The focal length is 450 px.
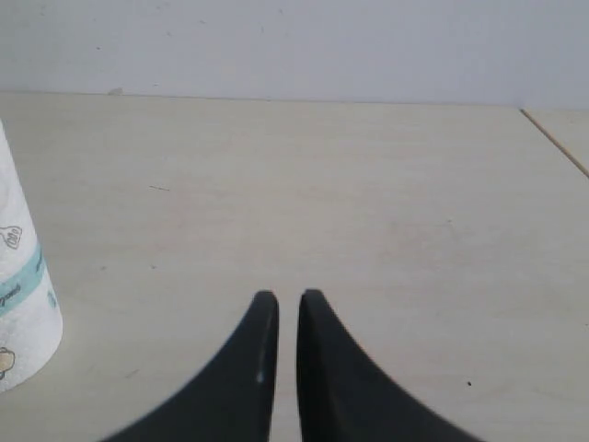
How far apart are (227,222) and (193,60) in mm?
308

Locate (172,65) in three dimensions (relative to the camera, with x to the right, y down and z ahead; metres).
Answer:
(-0.169, -0.192, 0.636)

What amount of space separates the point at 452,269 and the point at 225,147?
0.295 metres

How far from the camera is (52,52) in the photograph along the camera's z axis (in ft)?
2.064

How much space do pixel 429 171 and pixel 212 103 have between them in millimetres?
321

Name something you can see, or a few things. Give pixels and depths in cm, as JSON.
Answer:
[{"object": "bench", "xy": [322, 203], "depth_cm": 45.4}]

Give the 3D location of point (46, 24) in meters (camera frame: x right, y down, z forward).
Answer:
(-0.327, -0.237, 0.606)

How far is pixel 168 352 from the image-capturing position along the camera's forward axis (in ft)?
1.013

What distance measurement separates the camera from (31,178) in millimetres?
477

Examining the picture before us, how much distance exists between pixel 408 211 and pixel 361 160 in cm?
10.3

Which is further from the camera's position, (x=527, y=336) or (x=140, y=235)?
(x=140, y=235)

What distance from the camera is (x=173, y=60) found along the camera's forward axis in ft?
2.073

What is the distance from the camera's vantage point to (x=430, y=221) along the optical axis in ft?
1.427

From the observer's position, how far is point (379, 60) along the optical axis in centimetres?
62.7

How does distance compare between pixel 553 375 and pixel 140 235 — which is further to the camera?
pixel 140 235

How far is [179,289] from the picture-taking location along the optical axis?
1.164ft

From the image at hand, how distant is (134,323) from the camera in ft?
1.073

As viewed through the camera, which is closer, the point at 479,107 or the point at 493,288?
the point at 493,288
